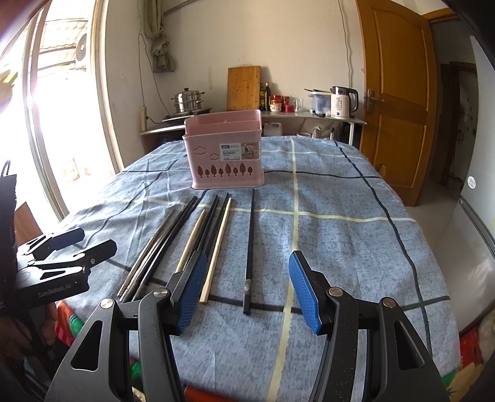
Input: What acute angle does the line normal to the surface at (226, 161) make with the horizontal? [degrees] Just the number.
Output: 4
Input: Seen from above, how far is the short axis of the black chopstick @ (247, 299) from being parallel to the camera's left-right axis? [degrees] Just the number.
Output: 6
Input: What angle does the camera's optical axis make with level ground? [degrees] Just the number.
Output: 32
